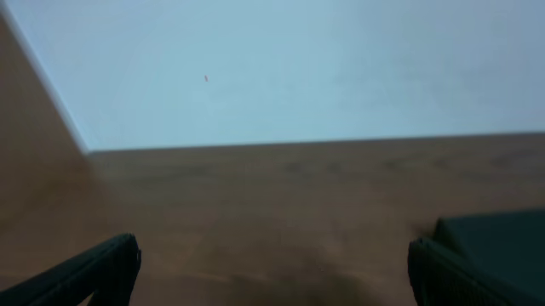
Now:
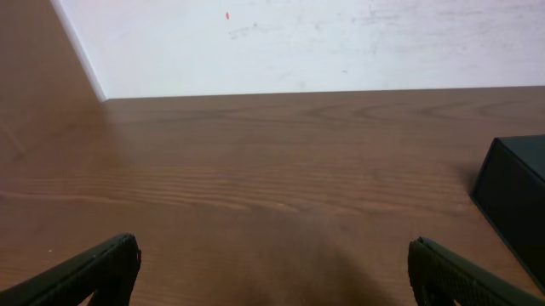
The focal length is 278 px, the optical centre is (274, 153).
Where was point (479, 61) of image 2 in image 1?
[434, 114]
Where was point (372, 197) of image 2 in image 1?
[341, 262]
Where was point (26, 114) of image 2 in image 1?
[11, 181]
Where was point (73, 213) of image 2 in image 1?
hidden
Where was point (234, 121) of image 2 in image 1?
[216, 178]
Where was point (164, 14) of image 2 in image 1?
[145, 78]
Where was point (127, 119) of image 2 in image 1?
[112, 176]
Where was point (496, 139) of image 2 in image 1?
[440, 220]
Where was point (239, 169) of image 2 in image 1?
[222, 234]
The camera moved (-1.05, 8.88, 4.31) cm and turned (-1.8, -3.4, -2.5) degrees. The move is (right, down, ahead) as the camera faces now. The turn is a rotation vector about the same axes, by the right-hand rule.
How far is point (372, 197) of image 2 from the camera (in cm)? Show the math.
In image 1: (341, 262)
Lens distortion: small
Without the rotation = (341, 262) rotated by (1.8, 3.4, 2.5) degrees = (353, 257)
Shift in y = 257 - 197 = 60 px
Pixels from centre = 257 - 153 = 104 px
Depth = (focal length * move down - pixels from centre * move ahead) / shift = (278 * 8.88 - 104 * 4.31) / 60 = (2468.64 - 448.24) / 60 = 2020.4 / 60 = 33.7 cm
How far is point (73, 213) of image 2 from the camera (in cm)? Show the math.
In image 1: hidden, so can't triangulate
Depth by eye ~ 36.3 cm
